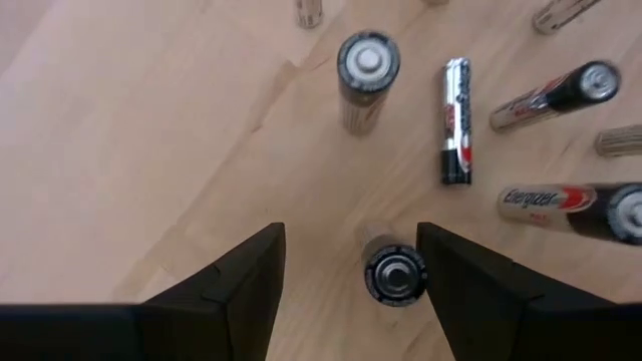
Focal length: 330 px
Prompt: For a robot that picked up the dark battery seen at (457, 141), which way would it carry it to reach the black-and-copper battery seen at (587, 86), left or right in the frame?
Response: right

Prompt: Which vertical direction in the image takes the gripper toward the black-and-copper battery seen at (587, 86), down or up?
Response: up

